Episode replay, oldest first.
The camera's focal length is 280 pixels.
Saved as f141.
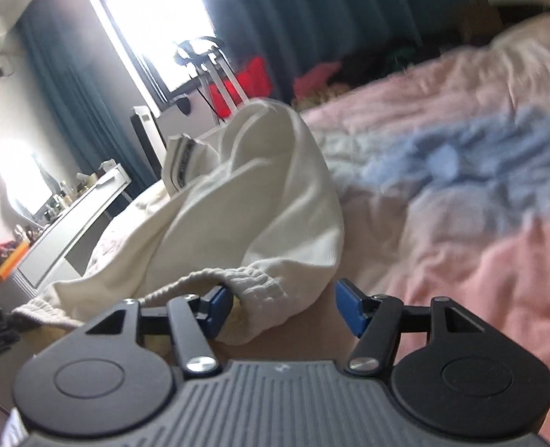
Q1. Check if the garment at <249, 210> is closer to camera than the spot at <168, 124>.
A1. yes

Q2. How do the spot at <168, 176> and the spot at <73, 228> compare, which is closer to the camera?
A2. the spot at <168, 176>

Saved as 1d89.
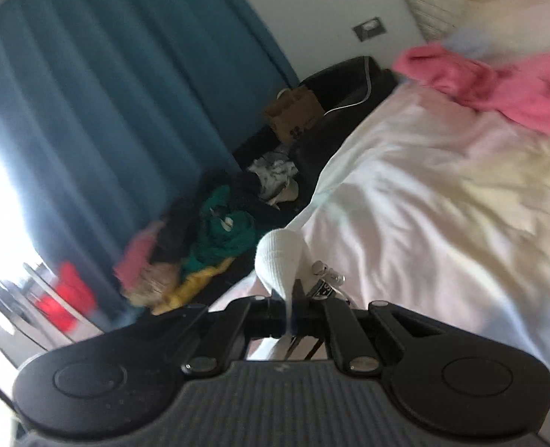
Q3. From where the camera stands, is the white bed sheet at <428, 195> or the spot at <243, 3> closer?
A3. the white bed sheet at <428, 195>

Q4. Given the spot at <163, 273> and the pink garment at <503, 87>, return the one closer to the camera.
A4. the pink garment at <503, 87>

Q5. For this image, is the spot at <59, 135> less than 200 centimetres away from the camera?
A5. yes

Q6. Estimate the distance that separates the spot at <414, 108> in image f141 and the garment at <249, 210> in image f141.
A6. 32.9 centimetres

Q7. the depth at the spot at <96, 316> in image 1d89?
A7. 108.5 centimetres

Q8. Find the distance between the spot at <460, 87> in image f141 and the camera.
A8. 37.2 centimetres

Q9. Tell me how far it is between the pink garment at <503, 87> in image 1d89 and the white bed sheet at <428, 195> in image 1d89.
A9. 34.4 centimetres

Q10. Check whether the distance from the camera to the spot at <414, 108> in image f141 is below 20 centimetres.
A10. no

